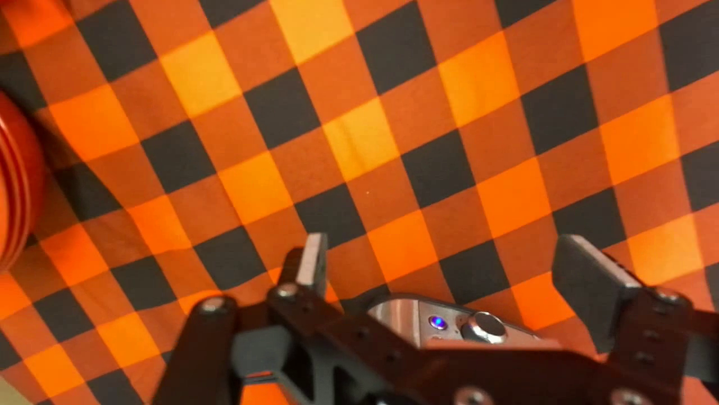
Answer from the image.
### Depth reading at the knob at pixel (x=487, y=326)? In metres, please. Answer in a sentence.
I'd estimate 0.246 meters.

### in the picture how much farther away pixel (x=335, y=301) is than pixel (x=479, y=320)
In metres, please. Tell me briefly.
0.053 meters.

### Distance of pixel (x=50, y=305) from the lens? In metres, please. Answer in a sentence.
It's 0.331 meters away.

### Please tell me the depth of pixel (x=259, y=163) as seen from the camera. In metres, please. Tell me briefly.
Estimated at 0.277 meters.

### Find the distance between pixel (x=66, y=288) and the camera. In metres, please. Tell me briefly.
Around 0.325 meters.

### Depth reading at pixel (x=393, y=378)? In metres, please. Tell me briefly.
0.080 meters from the camera.

### Depth of pixel (x=458, y=36) from the viewer? In metres, please. Tell me briefly.
Roughly 0.241 meters.

